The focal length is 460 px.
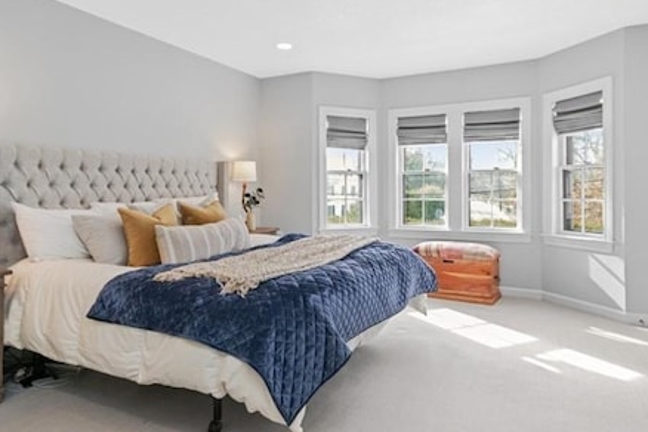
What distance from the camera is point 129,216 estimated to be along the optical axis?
3.05 meters

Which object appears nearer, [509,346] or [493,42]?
[509,346]

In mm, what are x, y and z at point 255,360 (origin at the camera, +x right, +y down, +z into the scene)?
(-291, 606, 1996)

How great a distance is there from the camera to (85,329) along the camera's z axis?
8.31ft

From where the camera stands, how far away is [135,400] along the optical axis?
273 centimetres

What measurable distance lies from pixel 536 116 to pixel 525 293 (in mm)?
1976

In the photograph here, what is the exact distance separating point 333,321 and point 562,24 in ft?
11.2

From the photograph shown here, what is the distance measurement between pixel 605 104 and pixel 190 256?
3953 millimetres

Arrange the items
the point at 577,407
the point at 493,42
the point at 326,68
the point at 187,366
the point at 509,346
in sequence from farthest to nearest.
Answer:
the point at 326,68
the point at 493,42
the point at 509,346
the point at 577,407
the point at 187,366

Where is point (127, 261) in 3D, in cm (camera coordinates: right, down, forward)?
(-129, 29, 306)

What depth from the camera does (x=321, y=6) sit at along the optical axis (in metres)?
3.43

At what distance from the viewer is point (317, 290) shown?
2309 millimetres

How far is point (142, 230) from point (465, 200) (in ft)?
12.5

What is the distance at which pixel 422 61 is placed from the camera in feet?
16.3

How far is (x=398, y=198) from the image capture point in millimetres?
5815

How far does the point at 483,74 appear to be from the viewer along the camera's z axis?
5.23 metres

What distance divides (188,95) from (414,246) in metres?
3.12

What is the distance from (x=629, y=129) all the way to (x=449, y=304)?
2378mm

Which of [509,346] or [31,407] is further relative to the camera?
[509,346]

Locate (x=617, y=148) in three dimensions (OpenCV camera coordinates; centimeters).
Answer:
(269, -62, 413)

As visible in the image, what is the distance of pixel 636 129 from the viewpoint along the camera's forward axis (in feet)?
13.1

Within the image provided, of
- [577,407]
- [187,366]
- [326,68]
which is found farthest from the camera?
[326,68]

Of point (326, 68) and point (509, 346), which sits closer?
point (509, 346)
